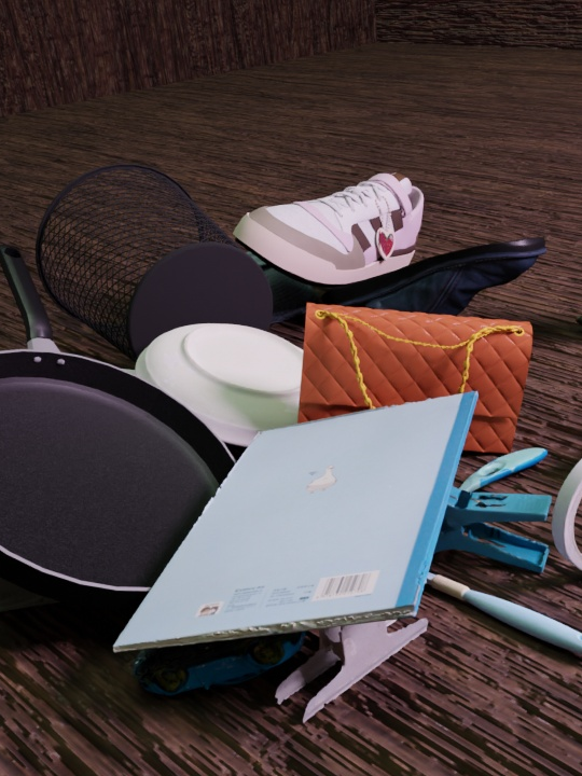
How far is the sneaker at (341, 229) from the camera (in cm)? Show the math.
Edges: (240, 242), (422, 191)
Real size across the view ~ 20.7 cm
Size in the image = sqrt((422 - 240)**2 + (242 - 191)**2) = 189 px
Focal length ~ 990 px
Depth = focal length * real size / size in the image = 990 * 20.7 / 189 = 108.4 cm
